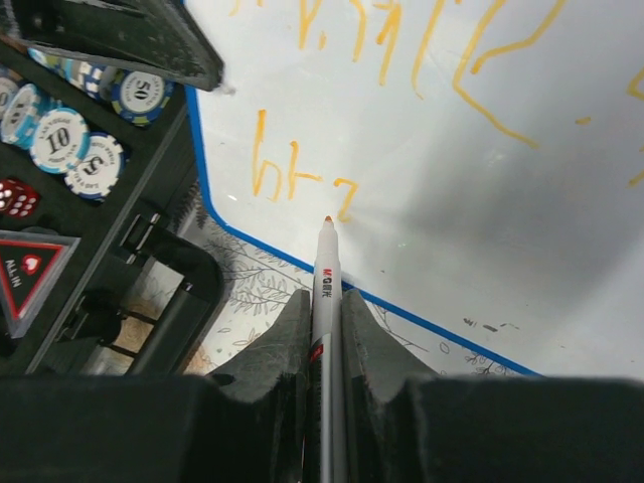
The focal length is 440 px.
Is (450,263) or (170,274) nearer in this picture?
(450,263)

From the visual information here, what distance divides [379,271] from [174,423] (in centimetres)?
18.7

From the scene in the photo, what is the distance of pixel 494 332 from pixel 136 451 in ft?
0.651

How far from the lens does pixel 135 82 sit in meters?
0.257

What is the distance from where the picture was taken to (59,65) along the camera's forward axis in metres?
0.255

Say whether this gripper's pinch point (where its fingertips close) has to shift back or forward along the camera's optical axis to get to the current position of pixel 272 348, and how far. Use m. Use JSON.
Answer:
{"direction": "back", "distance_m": 0.055}

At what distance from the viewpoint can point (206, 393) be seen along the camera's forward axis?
38 mm

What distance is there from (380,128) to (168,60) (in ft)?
0.305

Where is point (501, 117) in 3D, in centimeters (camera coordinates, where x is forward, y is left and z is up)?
(13.6, -5.7, 3.9)

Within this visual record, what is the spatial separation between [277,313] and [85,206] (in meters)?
0.130

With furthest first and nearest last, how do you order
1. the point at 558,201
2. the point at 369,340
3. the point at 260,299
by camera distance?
the point at 260,299, the point at 558,201, the point at 369,340

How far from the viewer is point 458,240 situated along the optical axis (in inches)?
6.97

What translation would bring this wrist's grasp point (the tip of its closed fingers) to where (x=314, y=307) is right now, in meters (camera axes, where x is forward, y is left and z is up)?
(-0.012, 0.004, -0.001)

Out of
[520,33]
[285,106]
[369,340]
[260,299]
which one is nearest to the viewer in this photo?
[369,340]

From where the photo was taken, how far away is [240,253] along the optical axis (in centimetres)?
28.3

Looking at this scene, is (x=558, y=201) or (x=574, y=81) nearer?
(x=574, y=81)

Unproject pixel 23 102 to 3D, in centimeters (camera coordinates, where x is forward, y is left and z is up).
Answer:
(27.2, 18.6, 8.7)

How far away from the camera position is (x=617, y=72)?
0.373ft

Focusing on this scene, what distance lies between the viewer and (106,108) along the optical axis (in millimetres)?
258

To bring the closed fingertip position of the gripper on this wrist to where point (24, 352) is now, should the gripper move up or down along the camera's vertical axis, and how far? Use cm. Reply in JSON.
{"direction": "down", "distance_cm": 4.4}

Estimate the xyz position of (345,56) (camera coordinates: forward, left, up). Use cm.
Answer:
(14.9, -0.8, 6.3)

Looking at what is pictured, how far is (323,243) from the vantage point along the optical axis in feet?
0.551

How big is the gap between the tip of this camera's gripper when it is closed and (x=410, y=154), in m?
0.062

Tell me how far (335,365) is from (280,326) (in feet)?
0.058

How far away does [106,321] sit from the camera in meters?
0.260

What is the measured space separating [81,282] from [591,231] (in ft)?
0.827
